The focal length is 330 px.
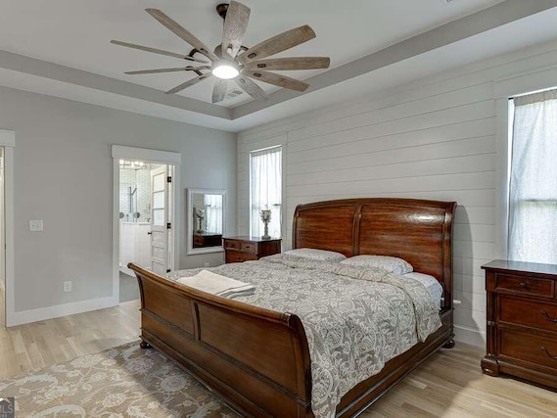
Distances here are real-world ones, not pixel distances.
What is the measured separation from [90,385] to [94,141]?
10.2ft

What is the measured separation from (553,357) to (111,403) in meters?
3.19

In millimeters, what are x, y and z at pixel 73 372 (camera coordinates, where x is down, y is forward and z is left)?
(1349, 2619, 1690)

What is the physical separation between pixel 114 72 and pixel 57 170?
4.69 ft

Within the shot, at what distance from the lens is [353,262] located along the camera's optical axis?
3.45 metres

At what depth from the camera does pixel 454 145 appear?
339cm

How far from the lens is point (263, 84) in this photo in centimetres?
433

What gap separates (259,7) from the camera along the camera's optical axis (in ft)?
8.56

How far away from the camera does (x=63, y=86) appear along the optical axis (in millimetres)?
3633

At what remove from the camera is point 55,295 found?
157 inches

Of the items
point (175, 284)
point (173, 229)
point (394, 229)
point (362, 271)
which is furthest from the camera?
point (173, 229)

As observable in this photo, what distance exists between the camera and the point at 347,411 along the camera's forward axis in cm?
191

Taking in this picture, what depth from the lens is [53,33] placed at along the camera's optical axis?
2876 millimetres

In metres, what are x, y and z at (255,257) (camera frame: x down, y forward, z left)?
(0.70, 4.67, 0.34)

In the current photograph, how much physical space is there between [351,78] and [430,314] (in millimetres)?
2497

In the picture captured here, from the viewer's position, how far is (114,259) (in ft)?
14.6

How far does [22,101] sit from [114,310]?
9.24 ft

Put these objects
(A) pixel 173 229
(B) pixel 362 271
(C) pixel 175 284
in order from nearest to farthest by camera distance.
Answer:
(C) pixel 175 284 < (B) pixel 362 271 < (A) pixel 173 229

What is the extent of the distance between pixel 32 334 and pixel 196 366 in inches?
90.1

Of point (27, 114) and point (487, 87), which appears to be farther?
point (27, 114)

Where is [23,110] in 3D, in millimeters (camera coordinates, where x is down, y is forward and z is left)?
(-1172, 3740, 3033)

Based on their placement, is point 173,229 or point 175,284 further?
point 173,229

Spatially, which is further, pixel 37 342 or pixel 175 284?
pixel 37 342
